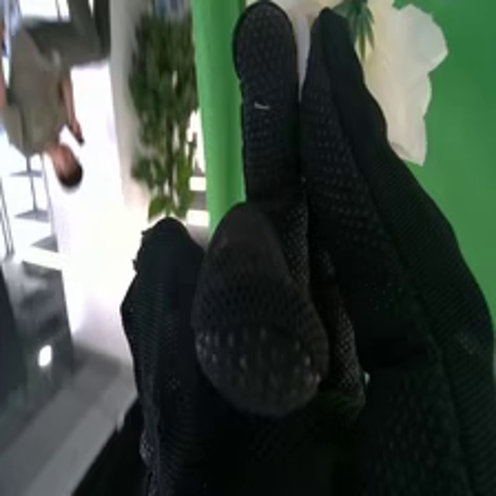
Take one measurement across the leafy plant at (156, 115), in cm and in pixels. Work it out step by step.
Actual span ≈ 53.7 cm
Edge pixels: (137, 116), (190, 114)
Span in the image = √((190 - 137)² + (116 - 114)²) = 53 px
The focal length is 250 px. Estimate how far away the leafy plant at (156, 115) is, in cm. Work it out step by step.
Depth = focal length × actual span / span in the image = 250 × 53.7 / 53 = 253.3 cm
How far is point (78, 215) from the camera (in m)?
2.692
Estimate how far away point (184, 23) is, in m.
2.403
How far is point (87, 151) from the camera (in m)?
2.537
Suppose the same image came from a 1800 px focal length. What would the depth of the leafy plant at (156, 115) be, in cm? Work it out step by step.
Depth = focal length × actual span / span in the image = 1800 × 53.7 / 53 = 1823.8 cm
